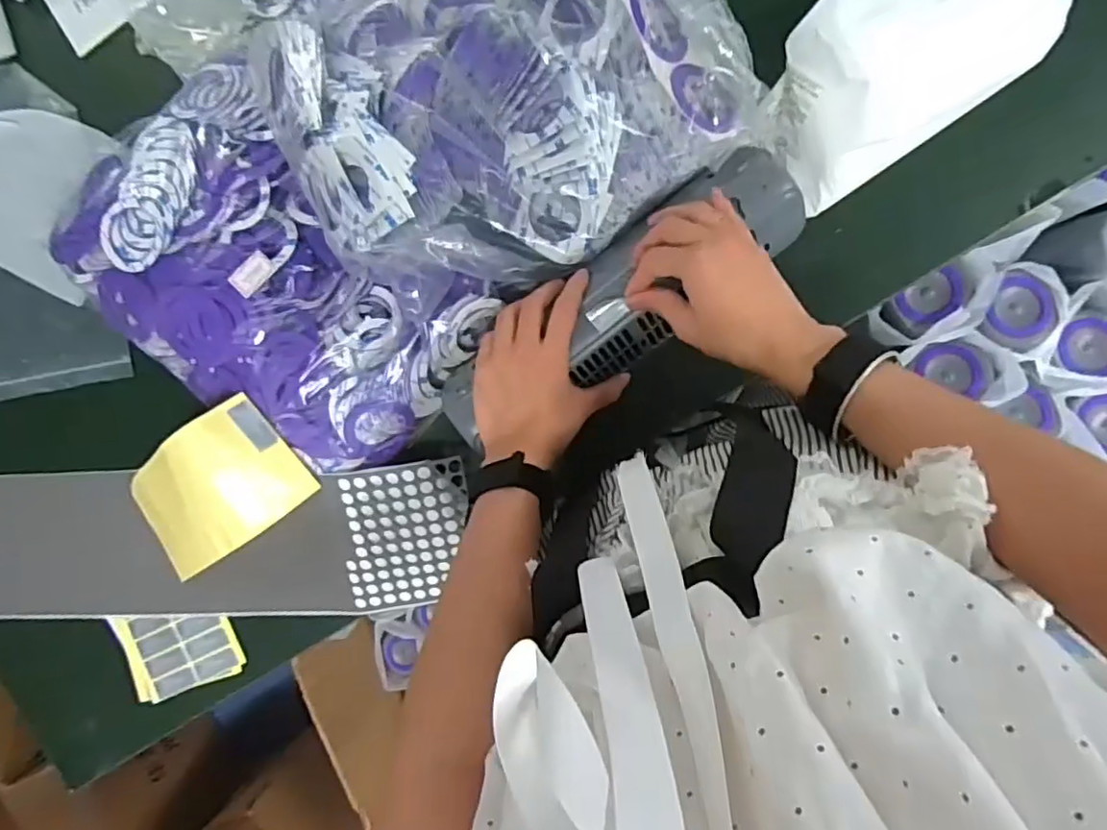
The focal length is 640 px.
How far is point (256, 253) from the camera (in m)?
0.510
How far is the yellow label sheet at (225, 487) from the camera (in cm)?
55.6
